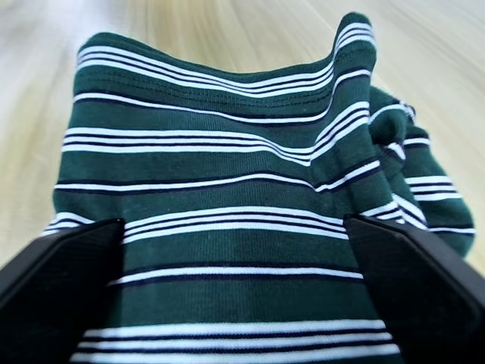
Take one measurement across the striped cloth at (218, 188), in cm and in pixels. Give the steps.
Actual size ≈ 17.2 cm
Edge pixels: (55, 189), (454, 188)
Size in the image = √((454 - 55)² + (189 - 188)²) = 399 px
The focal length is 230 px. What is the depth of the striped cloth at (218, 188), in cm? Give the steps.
Depth = focal length × actual size / size in the image = 230 × 17.2 / 399 = 9.9 cm
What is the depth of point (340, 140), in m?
0.111
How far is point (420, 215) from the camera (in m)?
0.096
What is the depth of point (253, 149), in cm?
11.3
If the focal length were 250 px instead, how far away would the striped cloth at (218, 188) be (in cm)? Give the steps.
Depth = focal length × actual size / size in the image = 250 × 17.2 / 399 = 10.8 cm
